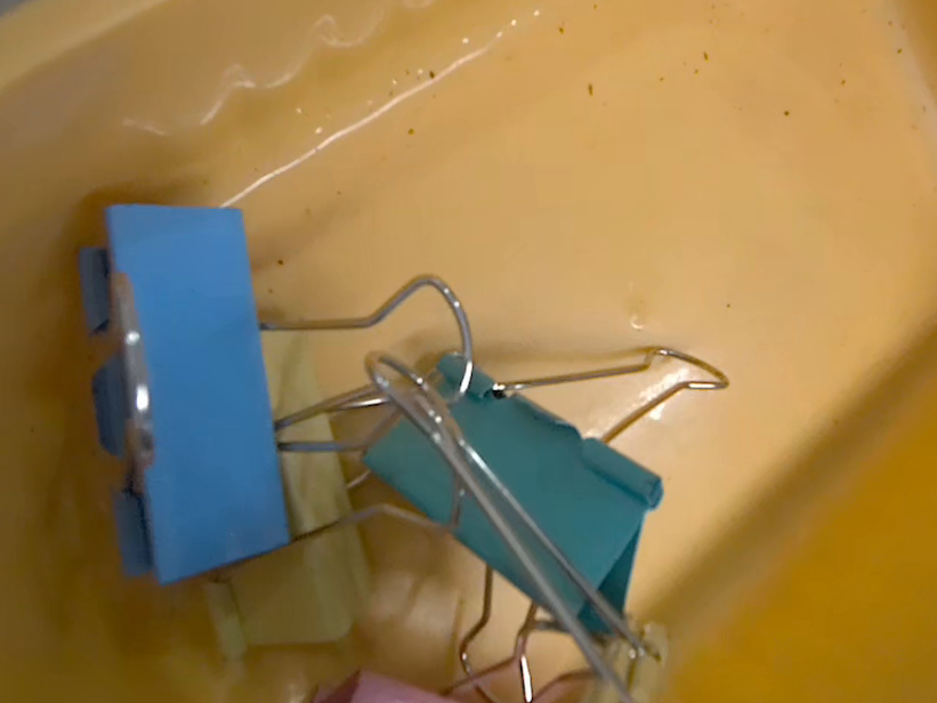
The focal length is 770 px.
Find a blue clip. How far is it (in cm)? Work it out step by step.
Pixel: (179, 386)
Opposite edges: (95, 401), (266, 375)
Span in pixels = sqrt((266 - 95)^2 + (401 - 375)^2) = 173 px
Real span: about 2.4 cm
Depth = focal length * real span / span in pixels = 770 * 2.4 / 173 = 10.7 cm
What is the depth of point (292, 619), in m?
0.134
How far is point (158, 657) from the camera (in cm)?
12.7
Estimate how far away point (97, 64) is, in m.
0.088
